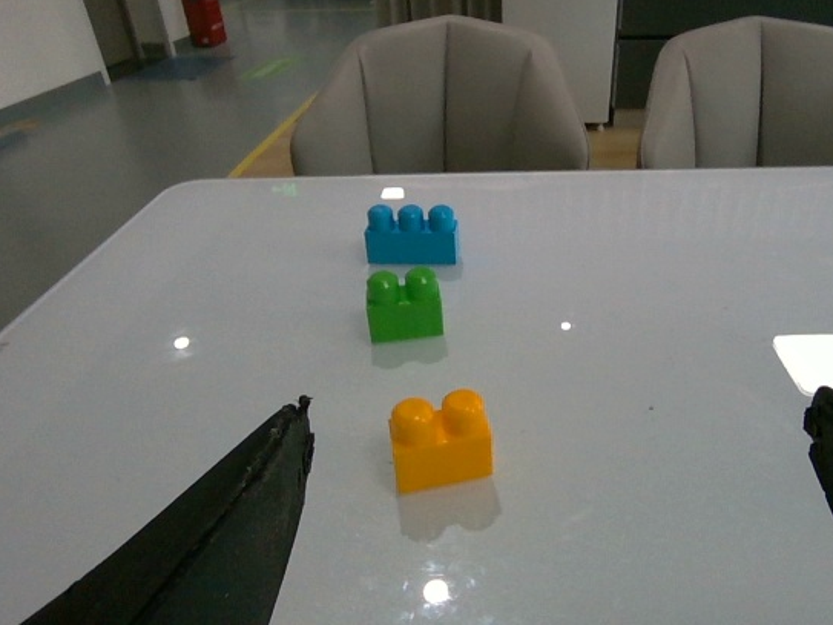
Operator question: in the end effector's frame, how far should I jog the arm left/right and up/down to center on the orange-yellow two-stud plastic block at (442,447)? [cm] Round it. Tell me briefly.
Go 4 cm left and 22 cm down.
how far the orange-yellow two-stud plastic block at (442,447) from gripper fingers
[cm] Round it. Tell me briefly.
roughly 30 cm
